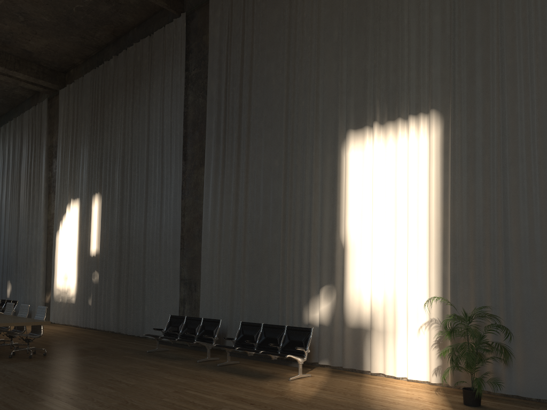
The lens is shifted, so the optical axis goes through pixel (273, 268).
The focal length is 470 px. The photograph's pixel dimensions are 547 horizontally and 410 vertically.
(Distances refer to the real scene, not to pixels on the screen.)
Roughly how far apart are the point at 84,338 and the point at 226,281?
4.90 meters

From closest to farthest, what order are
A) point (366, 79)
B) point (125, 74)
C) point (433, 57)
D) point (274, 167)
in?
1. point (433, 57)
2. point (366, 79)
3. point (274, 167)
4. point (125, 74)

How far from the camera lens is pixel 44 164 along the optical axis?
18.1m

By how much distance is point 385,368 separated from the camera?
7.95 metres

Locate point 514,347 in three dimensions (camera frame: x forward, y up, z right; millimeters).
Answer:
(6666, -1120, 3417)

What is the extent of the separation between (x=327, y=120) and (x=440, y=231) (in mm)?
3187

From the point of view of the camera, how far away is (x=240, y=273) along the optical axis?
1039 centimetres

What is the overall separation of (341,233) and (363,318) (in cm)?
165

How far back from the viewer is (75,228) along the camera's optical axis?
16.1 m

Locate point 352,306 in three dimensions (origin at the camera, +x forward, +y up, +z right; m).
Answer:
(8.46, -0.69, 1.42)

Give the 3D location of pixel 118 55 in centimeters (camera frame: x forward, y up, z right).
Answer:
(1460, 662, -481)

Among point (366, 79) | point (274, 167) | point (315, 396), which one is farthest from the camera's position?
point (274, 167)

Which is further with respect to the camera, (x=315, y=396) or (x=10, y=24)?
(x=10, y=24)

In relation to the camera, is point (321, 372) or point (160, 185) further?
point (160, 185)

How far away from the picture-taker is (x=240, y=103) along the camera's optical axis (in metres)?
10.7

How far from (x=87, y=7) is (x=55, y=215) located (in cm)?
728

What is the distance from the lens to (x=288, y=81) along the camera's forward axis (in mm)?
9764

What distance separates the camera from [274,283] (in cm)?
978

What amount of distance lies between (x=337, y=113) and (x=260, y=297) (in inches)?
158

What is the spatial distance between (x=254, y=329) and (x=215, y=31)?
7.45m

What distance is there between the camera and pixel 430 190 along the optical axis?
7.52 metres

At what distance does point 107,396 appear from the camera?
6317 mm

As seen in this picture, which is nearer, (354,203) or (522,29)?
(522,29)
